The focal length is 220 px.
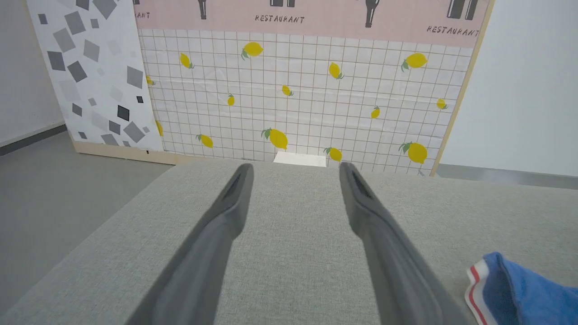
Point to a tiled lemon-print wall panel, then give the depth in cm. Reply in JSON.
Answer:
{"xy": [298, 95], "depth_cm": 88.9}

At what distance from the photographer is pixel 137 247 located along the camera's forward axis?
10.58 inches

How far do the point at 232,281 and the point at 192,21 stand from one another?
91.6 cm

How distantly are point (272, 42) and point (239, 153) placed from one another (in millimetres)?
504

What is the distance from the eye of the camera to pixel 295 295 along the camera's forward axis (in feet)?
0.711

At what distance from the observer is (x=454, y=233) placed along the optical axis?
0.291 metres

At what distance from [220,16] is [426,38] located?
734 mm

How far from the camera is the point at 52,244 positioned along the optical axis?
0.708 meters

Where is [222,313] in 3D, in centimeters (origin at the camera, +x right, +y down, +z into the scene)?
(-6.1, 14.9, 20.1)

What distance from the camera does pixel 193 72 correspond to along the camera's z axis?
903mm

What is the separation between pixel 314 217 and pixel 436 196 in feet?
0.740

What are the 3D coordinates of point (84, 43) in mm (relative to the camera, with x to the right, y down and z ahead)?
(-879, -478, 904)

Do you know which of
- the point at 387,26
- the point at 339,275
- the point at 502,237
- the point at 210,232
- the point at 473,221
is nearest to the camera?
the point at 210,232

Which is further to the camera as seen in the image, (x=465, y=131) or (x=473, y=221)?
(x=465, y=131)

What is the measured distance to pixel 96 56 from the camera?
924 mm

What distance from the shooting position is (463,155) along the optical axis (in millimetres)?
1083

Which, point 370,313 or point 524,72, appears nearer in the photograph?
point 370,313

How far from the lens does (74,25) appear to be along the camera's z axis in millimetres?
875
